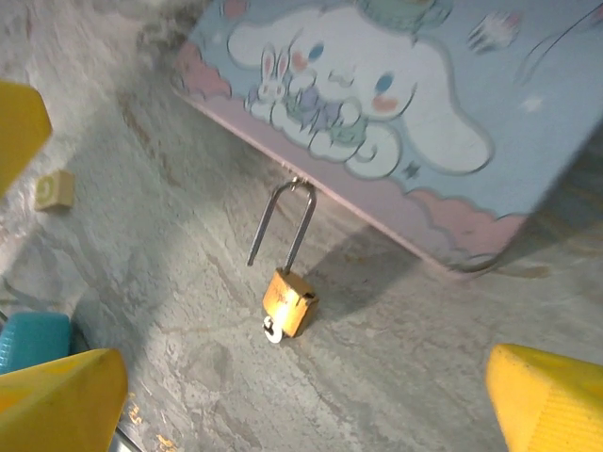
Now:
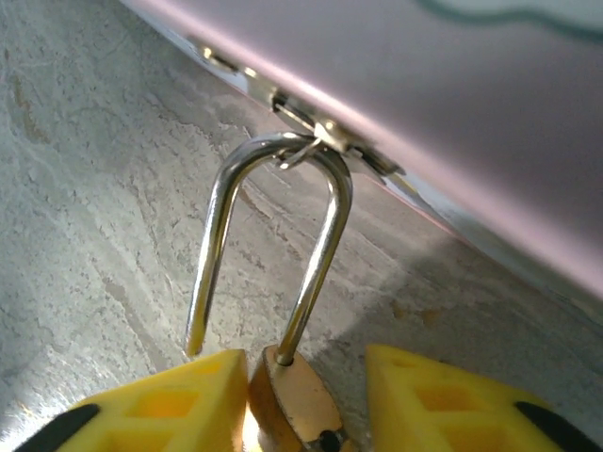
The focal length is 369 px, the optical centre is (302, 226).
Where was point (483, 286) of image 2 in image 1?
[384, 245]
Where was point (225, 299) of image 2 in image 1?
[269, 260]
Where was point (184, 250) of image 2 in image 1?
[249, 237]
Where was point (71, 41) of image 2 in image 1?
[195, 137]
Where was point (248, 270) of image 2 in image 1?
[280, 245]
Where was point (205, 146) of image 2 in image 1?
[262, 187]
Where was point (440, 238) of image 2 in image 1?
[365, 225]
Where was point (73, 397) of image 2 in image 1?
[187, 317]
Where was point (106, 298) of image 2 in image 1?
[208, 263]
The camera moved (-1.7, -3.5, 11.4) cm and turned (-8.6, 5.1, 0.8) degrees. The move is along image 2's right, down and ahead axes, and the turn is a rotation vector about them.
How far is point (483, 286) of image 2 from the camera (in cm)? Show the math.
Match in image 1: (384, 245)
Lens distortion: small
With the camera's turn undone = (384, 245) rotated by (8.6, -5.1, -0.8) degrees = (350, 189)
Parallax in x = 350 - 483 = -133 px
Pixels from centre = 350 - 302 = 48 px
Depth = (focal length * move right - pixels from centre * move ahead) / parallax = (369 * (-1.7) - 48 * 11.4) / (-133) = (-627.3 - 547.2) / (-133) = -1174.5 / (-133) = 8.8 cm
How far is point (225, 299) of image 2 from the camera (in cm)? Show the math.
Match in image 1: (269, 260)
Lens distortion: small
With the camera's turn undone = (269, 260) rotated by (8.6, -5.1, -0.8) degrees = (236, 205)
Parallax in y = 205 - 299 = -94 px
Pixels from centre = 205 - 226 = -21 px
Depth = (focal length * move down - pixels from centre * move ahead) / parallax = (369 * (-3.5) - (-21) * 11.4) / (-94) = (-1291.5 - (-239.4)) / (-94) = -1052.1 / (-94) = 11.2 cm
